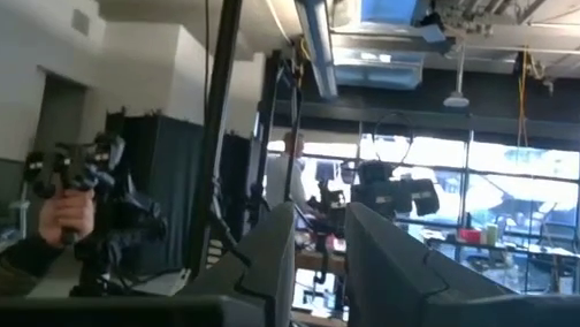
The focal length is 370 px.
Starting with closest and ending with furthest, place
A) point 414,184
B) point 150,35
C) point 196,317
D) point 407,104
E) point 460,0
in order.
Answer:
point 196,317, point 414,184, point 460,0, point 150,35, point 407,104

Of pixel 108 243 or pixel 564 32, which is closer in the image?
pixel 108 243

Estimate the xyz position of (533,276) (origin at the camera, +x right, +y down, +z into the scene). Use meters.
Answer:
(2.739, 1.276, 4.168)

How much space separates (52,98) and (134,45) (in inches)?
41.40

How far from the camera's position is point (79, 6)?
4.013 m

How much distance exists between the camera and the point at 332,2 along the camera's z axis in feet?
11.249

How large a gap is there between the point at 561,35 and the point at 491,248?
92.21 inches

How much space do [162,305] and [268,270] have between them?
34 mm

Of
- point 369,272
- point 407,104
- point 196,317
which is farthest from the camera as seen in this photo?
point 407,104

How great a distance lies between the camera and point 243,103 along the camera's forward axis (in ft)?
13.999

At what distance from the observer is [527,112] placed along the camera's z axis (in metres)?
4.420

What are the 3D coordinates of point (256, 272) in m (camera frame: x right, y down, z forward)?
(-0.006, 0.019, 0.066)

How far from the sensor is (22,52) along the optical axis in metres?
3.482

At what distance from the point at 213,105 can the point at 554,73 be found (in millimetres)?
4769

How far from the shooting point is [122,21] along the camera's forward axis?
14.367 feet

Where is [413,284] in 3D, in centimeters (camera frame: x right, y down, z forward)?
(2.2, 2.1, 6.5)

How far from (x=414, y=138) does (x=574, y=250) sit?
2.146m

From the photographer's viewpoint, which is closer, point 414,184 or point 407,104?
point 414,184

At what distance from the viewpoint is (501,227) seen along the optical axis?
431.7cm

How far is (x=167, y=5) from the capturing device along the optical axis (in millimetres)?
4067

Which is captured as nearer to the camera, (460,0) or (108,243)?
(108,243)

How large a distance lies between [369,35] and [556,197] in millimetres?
2884

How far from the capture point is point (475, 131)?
4524 mm
